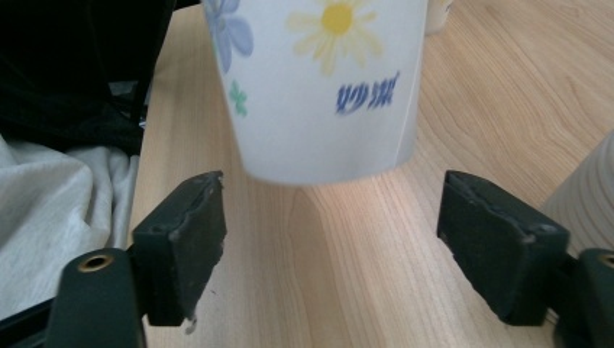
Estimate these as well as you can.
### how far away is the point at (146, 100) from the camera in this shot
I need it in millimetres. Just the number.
324

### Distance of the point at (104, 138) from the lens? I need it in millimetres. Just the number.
299

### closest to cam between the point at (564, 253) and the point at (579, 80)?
point at (564, 253)

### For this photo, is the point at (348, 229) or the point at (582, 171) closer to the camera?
point at (582, 171)

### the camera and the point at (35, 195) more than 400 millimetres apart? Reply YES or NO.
NO

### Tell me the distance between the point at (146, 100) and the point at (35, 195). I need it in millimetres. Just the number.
150

